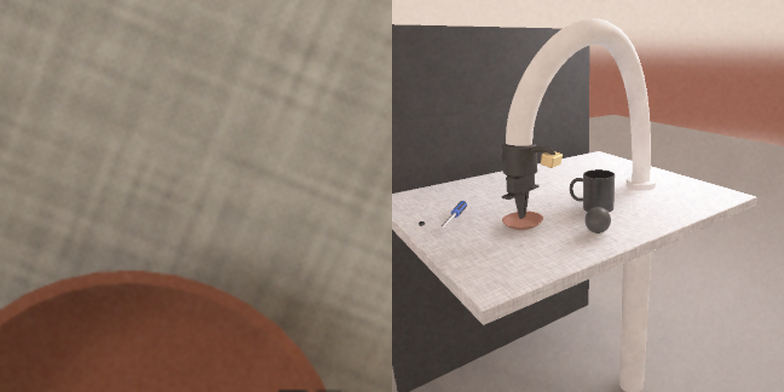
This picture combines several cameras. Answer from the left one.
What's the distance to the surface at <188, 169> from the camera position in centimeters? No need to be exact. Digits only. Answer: 18
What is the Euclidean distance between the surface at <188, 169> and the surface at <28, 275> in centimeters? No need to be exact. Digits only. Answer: 5
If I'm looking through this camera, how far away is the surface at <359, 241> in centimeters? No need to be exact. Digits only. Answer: 18
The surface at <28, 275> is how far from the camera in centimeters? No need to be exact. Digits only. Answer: 19
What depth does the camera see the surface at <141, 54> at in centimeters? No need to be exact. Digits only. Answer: 17
